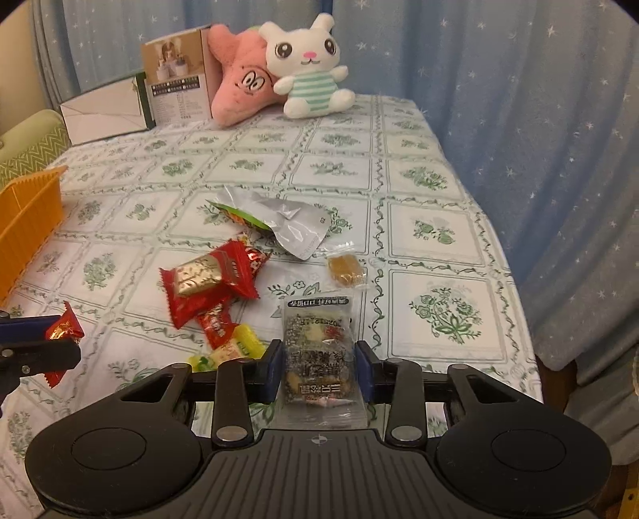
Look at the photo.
Input: Camera-to-pink plush at pixel x=240, y=80 range?
Output: About 41.3 centimeters
Input: Camera-to-small brown candy at pixel x=346, y=270 range?
Output: About 21.6 centimeters
Input: Camera-to-box at pixel x=178, y=80 range?
Output: About 41.2 centimeters
Input: Camera-to-point at x=98, y=225 range?
Output: About 27.8 centimeters
